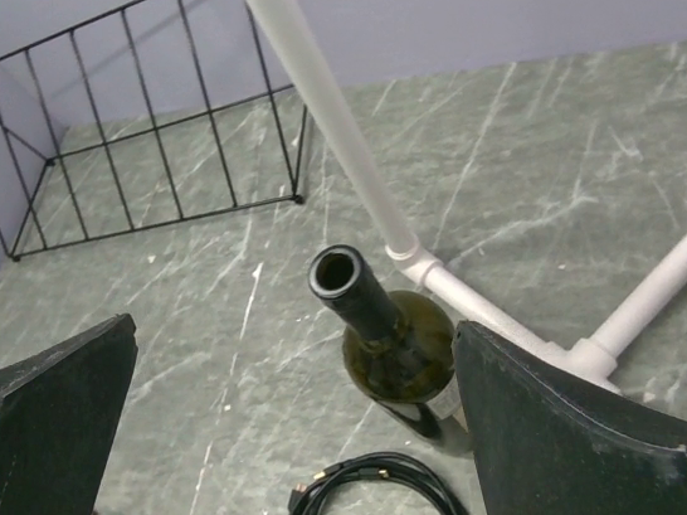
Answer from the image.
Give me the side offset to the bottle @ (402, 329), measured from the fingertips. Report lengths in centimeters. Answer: Roughly 5.6 centimeters to the right.
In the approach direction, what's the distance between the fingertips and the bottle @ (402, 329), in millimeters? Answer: Still 90 millimeters.
